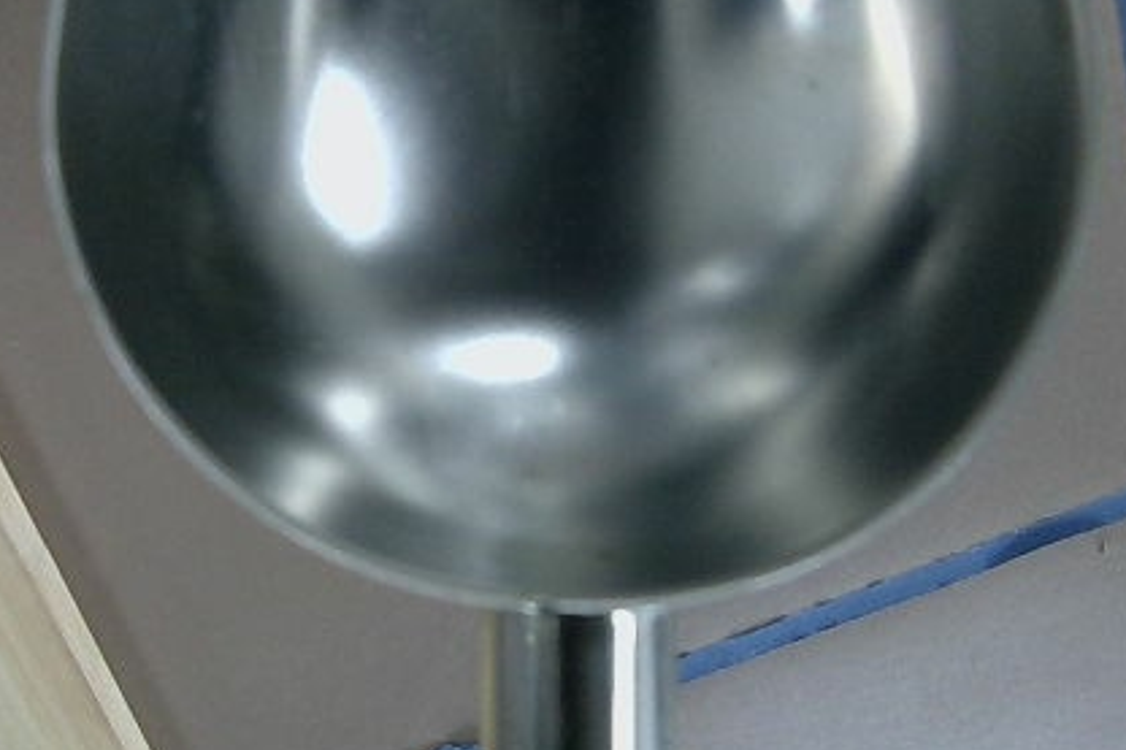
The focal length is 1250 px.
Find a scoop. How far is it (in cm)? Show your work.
Location: (569, 77)
Endpoints: (115, 333), (1027, 333)
Apparent size = 1027 - 115 = 912 px
Physical size ~ 8.4 cm
Distance = focal length * physical size / apparent size = 1250 * 8.4 / 912 = 11.5 cm
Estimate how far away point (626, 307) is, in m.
0.121
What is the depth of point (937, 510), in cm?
38.9
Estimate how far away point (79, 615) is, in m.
0.356
